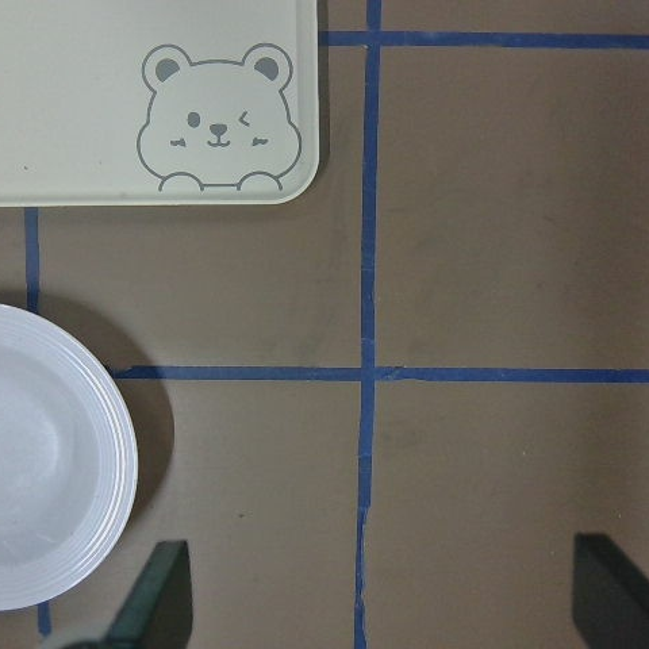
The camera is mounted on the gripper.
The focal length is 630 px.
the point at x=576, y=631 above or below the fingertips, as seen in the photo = below
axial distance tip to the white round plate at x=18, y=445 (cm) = 29.9
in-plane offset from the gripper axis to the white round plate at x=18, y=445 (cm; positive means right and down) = (-24.5, 6.6)
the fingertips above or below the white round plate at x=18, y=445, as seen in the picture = below
